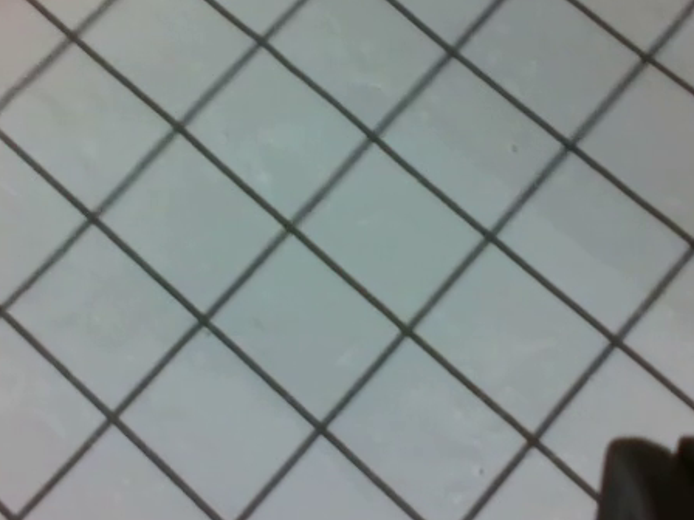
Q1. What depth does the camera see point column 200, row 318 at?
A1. roughly 28.4 centimetres

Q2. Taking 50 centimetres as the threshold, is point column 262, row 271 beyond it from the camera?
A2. no

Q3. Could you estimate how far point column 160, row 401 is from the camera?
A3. roughly 27.8 centimetres

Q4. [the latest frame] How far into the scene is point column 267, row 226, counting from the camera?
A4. roughly 29.2 centimetres

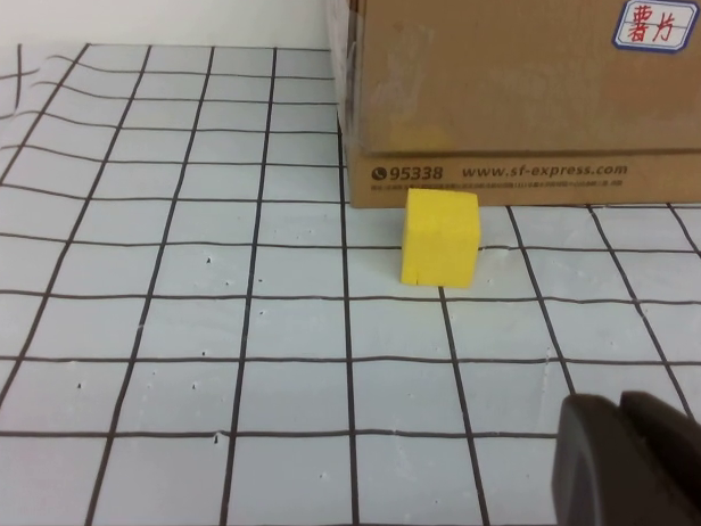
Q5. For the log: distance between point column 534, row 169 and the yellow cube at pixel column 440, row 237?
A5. roughly 8.8 centimetres

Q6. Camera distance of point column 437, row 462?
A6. roughly 27.7 centimetres

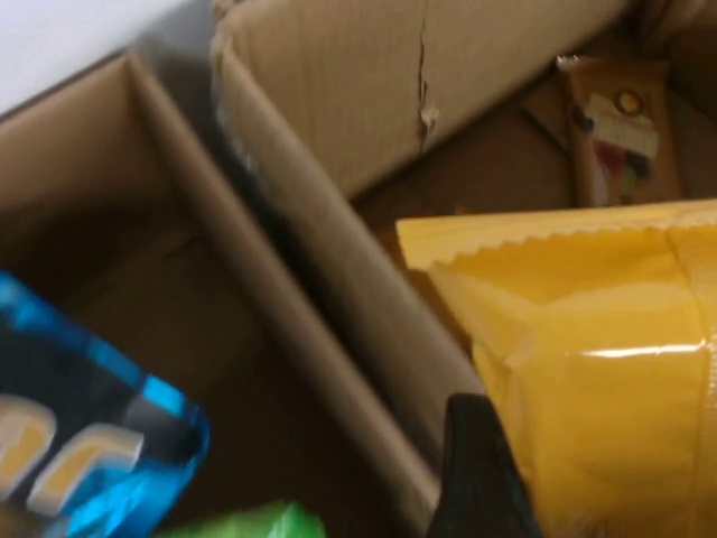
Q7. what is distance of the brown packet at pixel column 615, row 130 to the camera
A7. roughly 37.5 centimetres

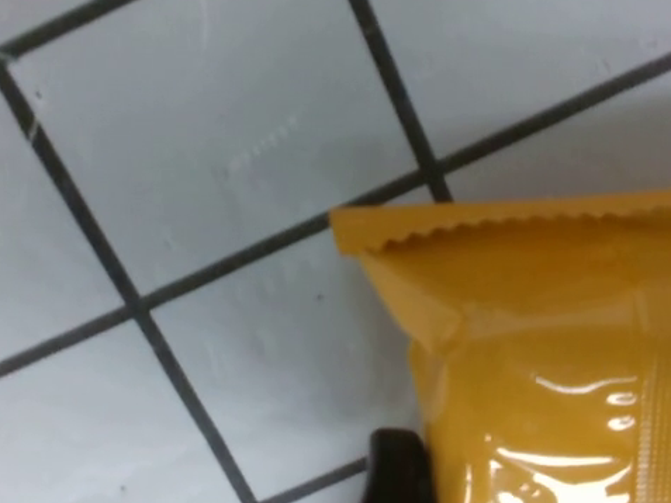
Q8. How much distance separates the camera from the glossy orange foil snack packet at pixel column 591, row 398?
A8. roughly 10.4 centimetres

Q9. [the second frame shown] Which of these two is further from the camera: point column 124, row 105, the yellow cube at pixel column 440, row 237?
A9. point column 124, row 105

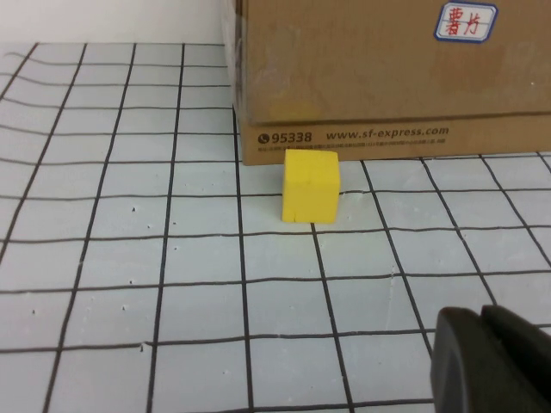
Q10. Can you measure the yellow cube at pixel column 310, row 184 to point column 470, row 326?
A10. roughly 23.9 centimetres

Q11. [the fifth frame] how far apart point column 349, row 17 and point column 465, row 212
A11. roughly 15.5 centimetres

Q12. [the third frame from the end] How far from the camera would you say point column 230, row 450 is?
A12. roughly 32.9 centimetres

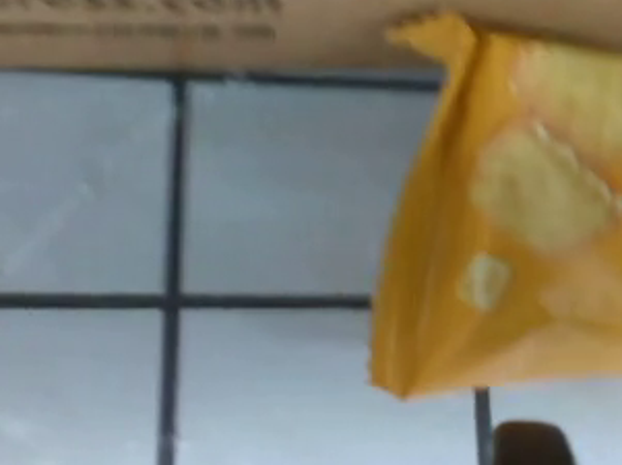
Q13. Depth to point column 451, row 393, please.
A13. roughly 19.9 centimetres

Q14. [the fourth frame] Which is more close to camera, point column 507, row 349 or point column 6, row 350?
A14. point column 507, row 349

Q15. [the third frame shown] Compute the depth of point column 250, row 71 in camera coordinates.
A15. roughly 23.7 centimetres

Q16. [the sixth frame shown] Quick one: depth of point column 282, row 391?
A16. roughly 19.7 centimetres

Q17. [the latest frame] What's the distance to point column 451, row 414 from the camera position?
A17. roughly 19.8 centimetres

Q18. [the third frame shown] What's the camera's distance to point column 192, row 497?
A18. roughly 32.2 centimetres

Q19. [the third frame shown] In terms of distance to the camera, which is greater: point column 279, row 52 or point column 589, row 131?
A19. point column 589, row 131

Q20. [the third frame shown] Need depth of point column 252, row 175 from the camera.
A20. roughly 25.2 centimetres

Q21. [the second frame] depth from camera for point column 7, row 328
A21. roughly 32.5 centimetres

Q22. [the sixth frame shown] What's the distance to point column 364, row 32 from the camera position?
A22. roughly 20.0 centimetres

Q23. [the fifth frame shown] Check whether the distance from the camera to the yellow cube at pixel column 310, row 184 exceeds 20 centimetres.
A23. yes

